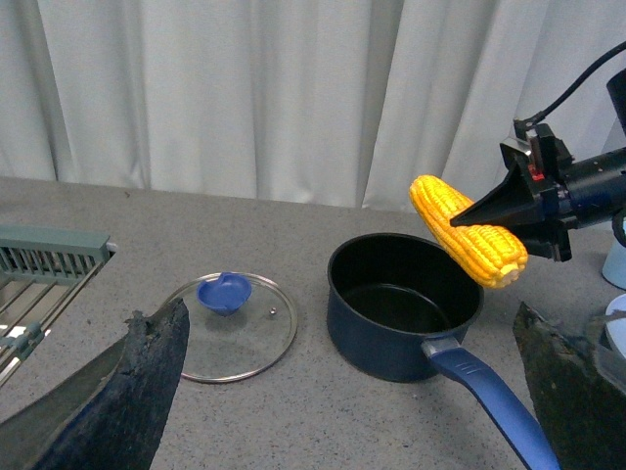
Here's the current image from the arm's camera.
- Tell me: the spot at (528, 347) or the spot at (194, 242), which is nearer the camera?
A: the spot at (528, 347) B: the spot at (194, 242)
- A
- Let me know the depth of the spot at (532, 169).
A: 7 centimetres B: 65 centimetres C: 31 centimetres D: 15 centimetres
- C
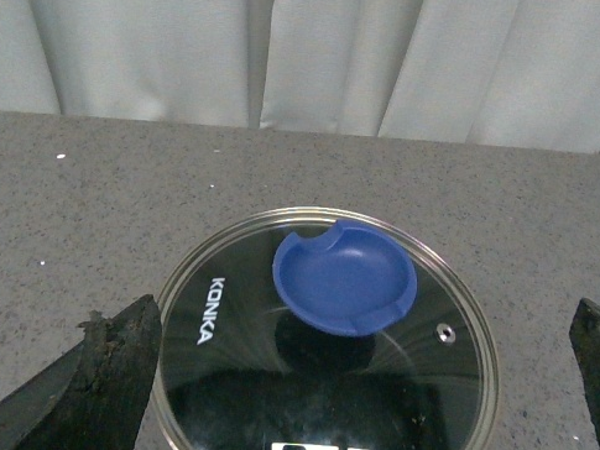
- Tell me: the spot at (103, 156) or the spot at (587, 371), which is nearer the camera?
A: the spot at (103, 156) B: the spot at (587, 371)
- B
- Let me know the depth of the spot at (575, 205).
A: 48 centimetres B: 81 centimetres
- A
